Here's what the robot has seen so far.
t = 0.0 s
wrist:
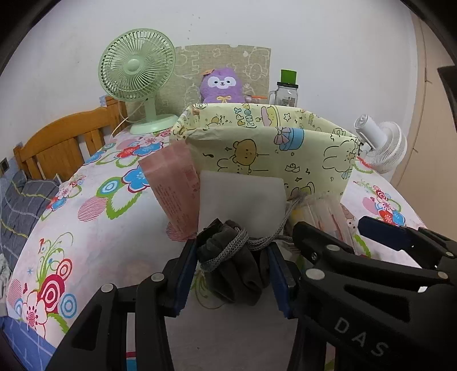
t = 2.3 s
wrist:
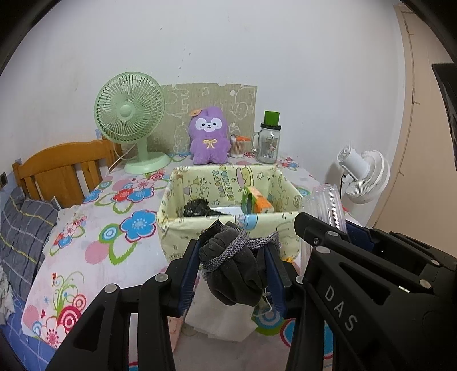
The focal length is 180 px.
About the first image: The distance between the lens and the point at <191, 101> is 57.6cm.
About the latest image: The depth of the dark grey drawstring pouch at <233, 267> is 10.3cm.
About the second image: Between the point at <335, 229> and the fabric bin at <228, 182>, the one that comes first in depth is the point at <335, 229>.
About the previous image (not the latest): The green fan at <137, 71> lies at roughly 30.3cm from the camera.
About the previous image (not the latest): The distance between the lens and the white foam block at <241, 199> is 13.3cm.
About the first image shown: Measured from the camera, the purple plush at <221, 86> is 46.6cm away.
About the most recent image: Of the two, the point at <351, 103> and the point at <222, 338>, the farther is the point at <351, 103>.
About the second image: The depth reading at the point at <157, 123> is 44.3cm.
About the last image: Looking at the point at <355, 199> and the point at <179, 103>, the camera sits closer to the point at <179, 103>.
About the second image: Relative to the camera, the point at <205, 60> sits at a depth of 49.8cm.
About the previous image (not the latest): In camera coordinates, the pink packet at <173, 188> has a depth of 13.0cm.
